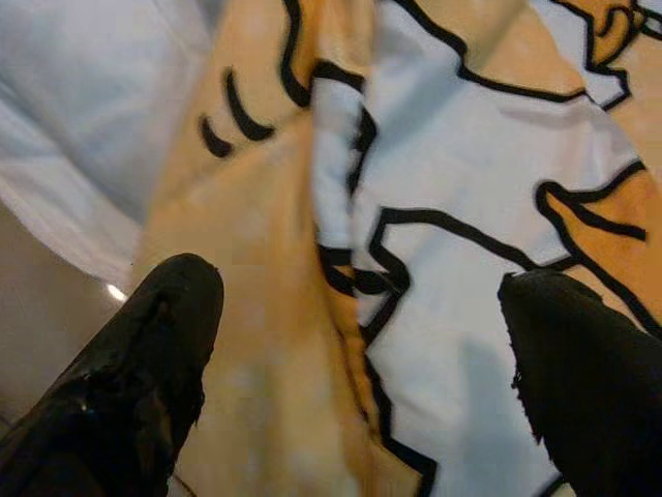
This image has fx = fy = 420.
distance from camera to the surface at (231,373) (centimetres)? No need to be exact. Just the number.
17

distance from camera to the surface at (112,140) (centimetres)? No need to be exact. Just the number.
21

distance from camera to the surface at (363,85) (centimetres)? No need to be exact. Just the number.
14

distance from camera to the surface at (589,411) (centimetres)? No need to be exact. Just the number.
7

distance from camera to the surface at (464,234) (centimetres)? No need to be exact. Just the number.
16

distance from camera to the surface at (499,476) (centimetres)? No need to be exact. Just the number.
14

